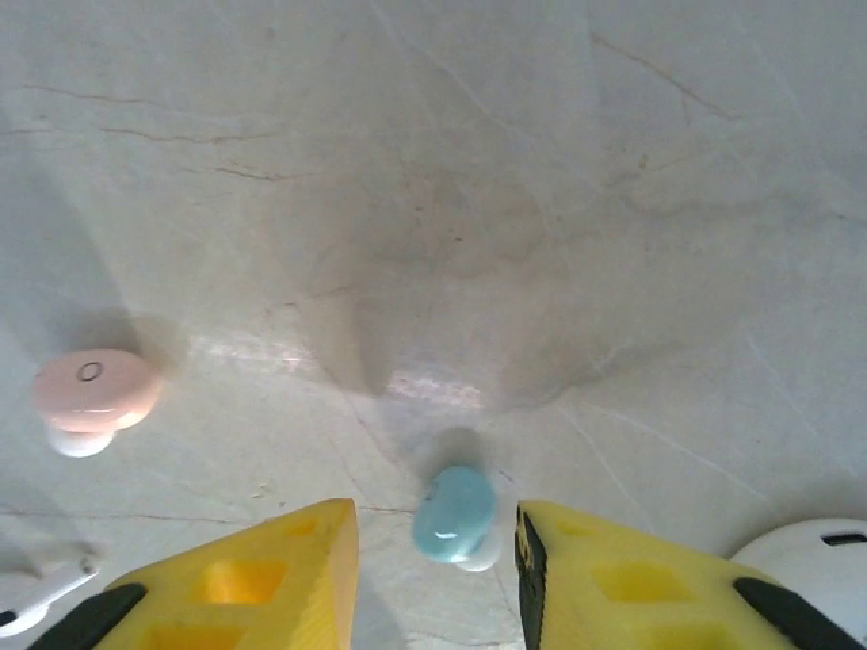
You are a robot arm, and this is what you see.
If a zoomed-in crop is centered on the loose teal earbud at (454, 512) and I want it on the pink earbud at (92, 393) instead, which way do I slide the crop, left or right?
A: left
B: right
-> A
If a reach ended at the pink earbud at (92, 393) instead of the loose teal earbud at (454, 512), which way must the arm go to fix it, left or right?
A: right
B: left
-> A
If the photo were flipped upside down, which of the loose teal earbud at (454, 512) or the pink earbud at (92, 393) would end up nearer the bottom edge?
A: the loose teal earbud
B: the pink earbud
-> B
